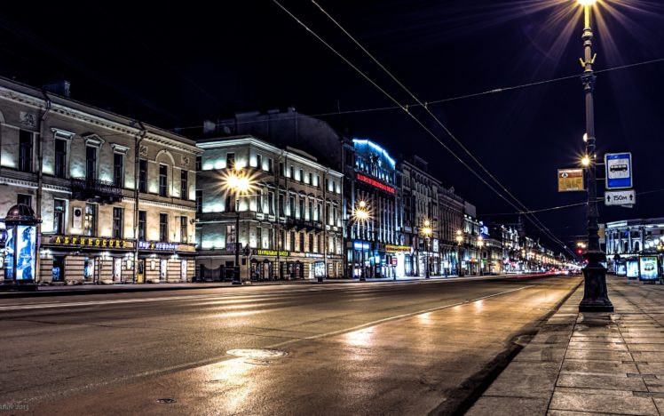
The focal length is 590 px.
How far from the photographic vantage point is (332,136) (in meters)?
79.7

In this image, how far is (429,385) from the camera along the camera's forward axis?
711 cm

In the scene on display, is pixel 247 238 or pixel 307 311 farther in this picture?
pixel 247 238

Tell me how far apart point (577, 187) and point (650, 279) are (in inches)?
1525

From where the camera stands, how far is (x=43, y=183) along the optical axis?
4044 centimetres

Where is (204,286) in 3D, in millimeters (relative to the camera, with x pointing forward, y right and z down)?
(41312, -8875, 5474)

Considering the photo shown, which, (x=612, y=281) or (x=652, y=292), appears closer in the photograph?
(x=652, y=292)

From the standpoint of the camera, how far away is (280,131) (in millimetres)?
75812

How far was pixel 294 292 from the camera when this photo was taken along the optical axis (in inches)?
1231

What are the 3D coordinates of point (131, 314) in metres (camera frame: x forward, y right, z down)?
(15.20, -5.13, 2.72)

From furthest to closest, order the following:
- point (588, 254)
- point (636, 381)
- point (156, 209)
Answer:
point (156, 209) → point (588, 254) → point (636, 381)

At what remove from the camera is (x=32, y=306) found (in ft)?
59.2

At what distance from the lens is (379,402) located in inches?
242

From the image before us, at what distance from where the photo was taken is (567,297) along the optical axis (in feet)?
95.7

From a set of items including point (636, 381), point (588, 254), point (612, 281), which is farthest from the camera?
point (612, 281)

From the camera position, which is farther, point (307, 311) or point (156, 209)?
point (156, 209)

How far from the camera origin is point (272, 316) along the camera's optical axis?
15.1 metres

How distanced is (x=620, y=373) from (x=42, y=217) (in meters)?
40.4

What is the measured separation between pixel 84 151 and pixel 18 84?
7.20m

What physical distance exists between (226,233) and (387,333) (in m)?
49.7

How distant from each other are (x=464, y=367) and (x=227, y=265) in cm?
5301

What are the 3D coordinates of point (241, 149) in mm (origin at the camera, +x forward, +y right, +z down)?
(60281, -9160, -5911)

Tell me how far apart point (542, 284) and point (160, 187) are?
3436 cm
